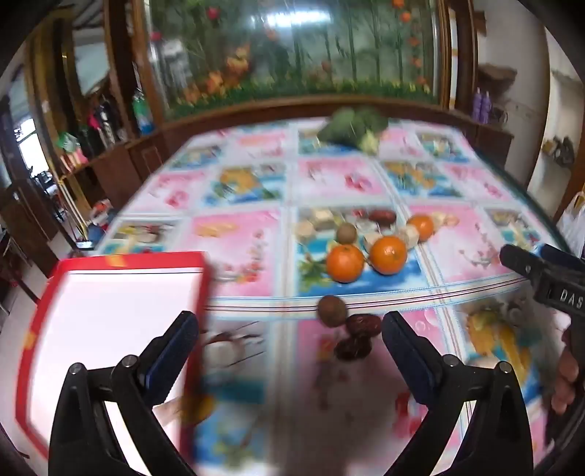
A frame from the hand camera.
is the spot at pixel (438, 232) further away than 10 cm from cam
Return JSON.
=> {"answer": true}
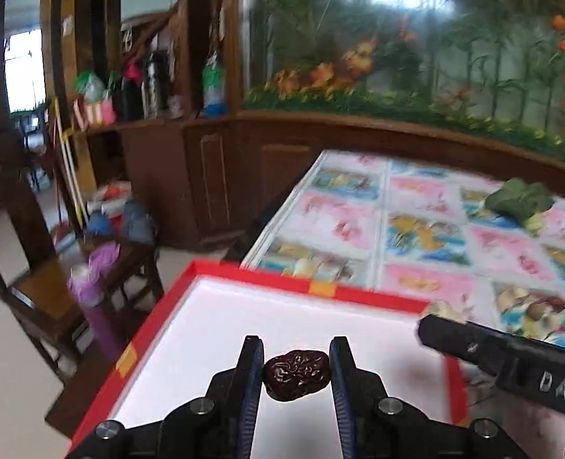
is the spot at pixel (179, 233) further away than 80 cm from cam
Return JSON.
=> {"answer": true}
